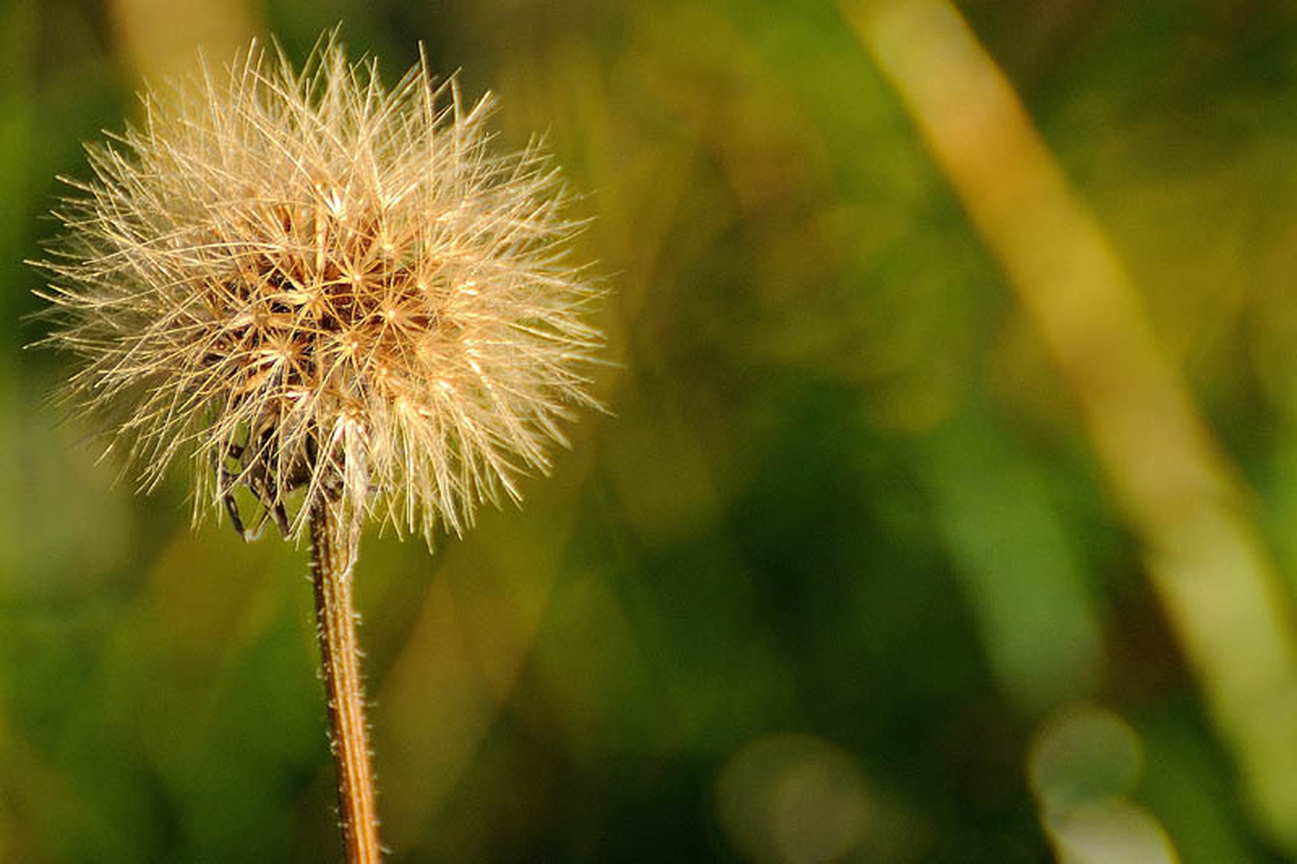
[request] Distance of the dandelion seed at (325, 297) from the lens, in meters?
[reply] 0.079 meters
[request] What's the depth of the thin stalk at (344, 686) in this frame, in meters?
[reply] 0.069 meters
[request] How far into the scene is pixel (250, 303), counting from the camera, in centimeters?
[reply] 7.8 centimeters
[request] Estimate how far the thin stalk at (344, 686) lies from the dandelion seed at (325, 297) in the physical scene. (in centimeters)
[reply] 2.0 centimeters
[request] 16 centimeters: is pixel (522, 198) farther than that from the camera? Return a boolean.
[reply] false
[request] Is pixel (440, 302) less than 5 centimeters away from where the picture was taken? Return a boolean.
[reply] false
